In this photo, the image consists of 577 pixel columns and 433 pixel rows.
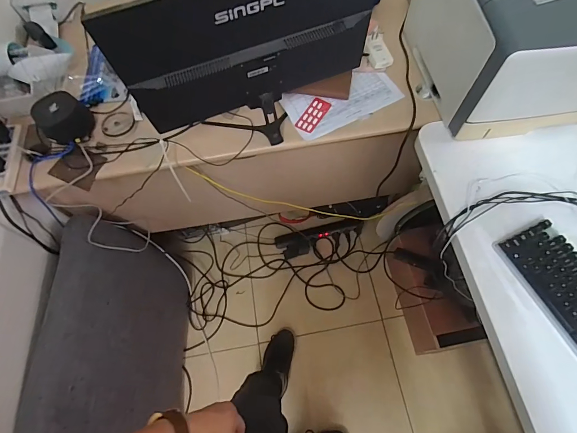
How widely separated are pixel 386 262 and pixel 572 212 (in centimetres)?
60.8

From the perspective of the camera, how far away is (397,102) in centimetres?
86.0

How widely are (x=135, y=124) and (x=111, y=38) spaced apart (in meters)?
0.37

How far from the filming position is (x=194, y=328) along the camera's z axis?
1.37 m

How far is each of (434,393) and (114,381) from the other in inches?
42.39

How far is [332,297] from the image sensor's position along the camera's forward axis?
141.6 centimetres

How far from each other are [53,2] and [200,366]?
1.32m

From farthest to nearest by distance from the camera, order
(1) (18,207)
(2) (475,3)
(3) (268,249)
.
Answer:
(3) (268,249) > (1) (18,207) > (2) (475,3)

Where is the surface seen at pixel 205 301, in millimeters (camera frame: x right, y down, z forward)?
(-346, 352, 1415)

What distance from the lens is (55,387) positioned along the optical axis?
814mm

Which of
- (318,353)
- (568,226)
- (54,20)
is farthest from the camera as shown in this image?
(318,353)

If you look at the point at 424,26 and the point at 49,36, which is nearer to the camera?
the point at 424,26

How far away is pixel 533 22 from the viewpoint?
0.58 meters

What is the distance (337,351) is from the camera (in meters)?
1.34

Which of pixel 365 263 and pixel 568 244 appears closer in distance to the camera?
pixel 568 244

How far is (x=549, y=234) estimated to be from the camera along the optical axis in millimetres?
662

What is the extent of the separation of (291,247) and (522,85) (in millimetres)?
1007

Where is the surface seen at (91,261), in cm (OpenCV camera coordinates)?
(-55.0, 12.6, 95.3)

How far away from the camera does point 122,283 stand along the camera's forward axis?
1044 millimetres

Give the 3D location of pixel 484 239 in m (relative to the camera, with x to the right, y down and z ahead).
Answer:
(0.406, 0.047, 0.687)

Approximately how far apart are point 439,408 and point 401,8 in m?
1.35

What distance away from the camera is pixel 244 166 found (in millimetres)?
1231

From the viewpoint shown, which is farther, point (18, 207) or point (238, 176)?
point (238, 176)
